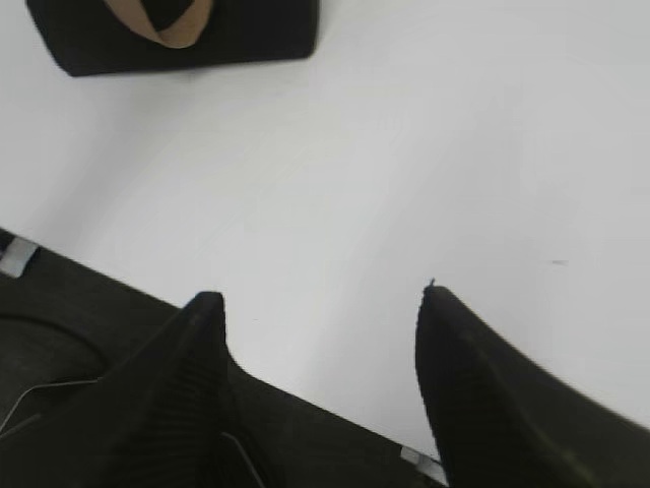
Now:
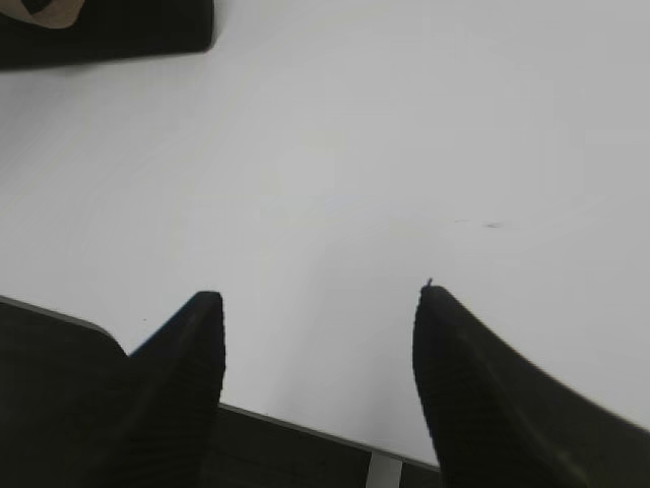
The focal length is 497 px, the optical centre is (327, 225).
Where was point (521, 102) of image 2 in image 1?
[614, 128]
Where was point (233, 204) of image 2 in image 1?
[322, 219]
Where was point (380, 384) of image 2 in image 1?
hidden
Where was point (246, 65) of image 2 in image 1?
[343, 74]
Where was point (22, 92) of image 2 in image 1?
[149, 93]
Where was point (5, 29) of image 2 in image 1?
[134, 36]
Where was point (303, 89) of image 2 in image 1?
[394, 103]
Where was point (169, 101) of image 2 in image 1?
[272, 110]
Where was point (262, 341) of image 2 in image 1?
[339, 346]
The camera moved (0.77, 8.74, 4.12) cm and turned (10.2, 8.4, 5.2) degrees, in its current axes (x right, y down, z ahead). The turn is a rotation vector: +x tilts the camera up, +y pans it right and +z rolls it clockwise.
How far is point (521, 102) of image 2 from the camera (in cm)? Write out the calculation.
Same point in image 1: (614, 128)
Lens distortion: small
Corrected for the turn = (614, 128) rotated by (-10.2, -8.4, -5.2) degrees = (514, 201)
Disparity in y = 201 − 102 = 99 px
Pixels from centre = 201 − 225 = -24 px
Depth = (focal length × move down − pixels from centre × move ahead) / disparity = (497 × 8.74 − (-24) × 4.12) / 99 = (4343.78 − (-98.88)) / 99 = 4442.66 / 99 = 44.9 cm
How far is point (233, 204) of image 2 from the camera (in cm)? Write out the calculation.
Same point in image 1: (322, 219)
Lens distortion: small
Corrected for the turn = (322, 219) rotated by (-10.2, -8.4, -5.2) degrees = (251, 313)
Disparity in y = 313 − 204 = 109 px
Pixels from centre = 313 − 225 = 88 px
Depth = (focal length × move down − pixels from centre × move ahead) / disparity = (497 × 8.74 − 88 × 4.12) / 109 = (4343.78 − 362.56) / 109 = 3981.22 / 109 = 36.5 cm
